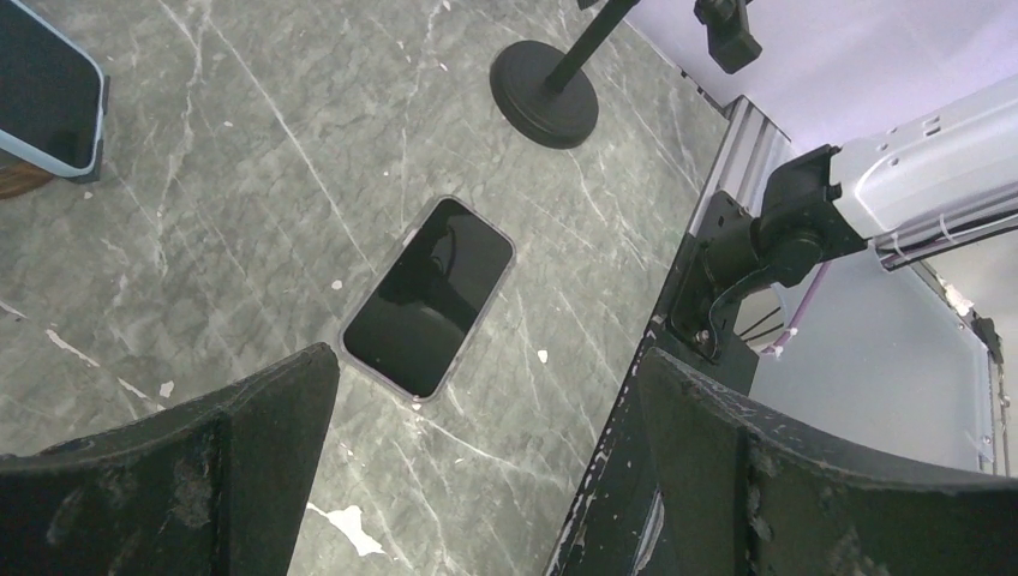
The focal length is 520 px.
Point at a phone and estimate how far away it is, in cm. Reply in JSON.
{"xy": [414, 321], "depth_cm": 34.4}
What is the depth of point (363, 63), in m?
0.413
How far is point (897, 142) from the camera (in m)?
0.362
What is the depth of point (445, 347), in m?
0.349
